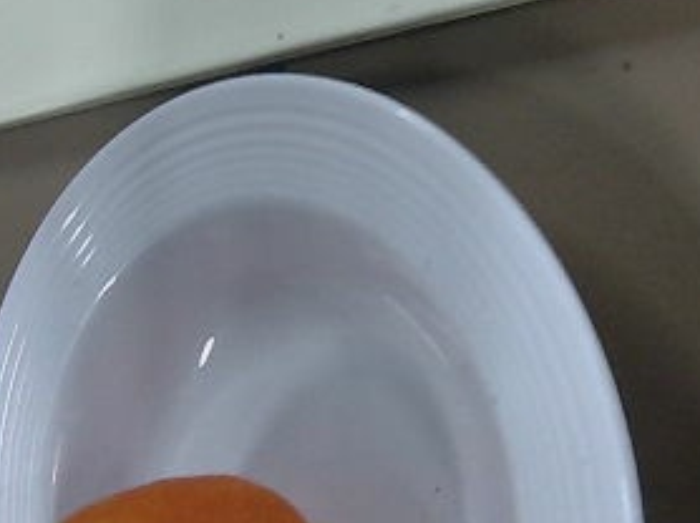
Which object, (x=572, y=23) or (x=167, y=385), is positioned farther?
(x=167, y=385)

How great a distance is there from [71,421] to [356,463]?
93 millimetres

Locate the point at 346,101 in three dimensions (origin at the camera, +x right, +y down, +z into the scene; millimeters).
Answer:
(-1, -36, 264)

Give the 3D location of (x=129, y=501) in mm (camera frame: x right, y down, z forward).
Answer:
(-51, 56, 272)

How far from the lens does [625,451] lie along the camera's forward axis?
0.686ft

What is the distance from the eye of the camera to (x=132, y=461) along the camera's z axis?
335 millimetres

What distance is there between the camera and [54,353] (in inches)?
13.31

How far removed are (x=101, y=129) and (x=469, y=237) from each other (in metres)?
0.177

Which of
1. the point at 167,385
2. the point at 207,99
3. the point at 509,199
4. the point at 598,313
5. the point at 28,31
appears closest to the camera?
the point at 509,199

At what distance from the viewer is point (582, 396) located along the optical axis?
21.6 centimetres

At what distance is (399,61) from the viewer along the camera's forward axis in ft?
0.977

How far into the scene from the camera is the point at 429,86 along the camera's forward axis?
29.0 centimetres

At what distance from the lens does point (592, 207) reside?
0.256 m

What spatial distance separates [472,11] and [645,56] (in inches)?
1.81

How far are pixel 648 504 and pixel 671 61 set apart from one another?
0.095 m

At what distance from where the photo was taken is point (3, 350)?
0.345 m

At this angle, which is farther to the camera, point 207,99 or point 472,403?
point 207,99

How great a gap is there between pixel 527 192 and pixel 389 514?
0.086 m

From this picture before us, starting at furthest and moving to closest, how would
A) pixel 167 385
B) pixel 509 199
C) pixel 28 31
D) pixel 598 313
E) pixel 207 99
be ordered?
pixel 28 31
pixel 167 385
pixel 207 99
pixel 598 313
pixel 509 199

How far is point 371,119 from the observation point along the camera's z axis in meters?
0.259

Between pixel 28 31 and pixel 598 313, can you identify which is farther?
pixel 28 31

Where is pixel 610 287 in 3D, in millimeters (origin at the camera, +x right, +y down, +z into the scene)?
(57, 6, 252)
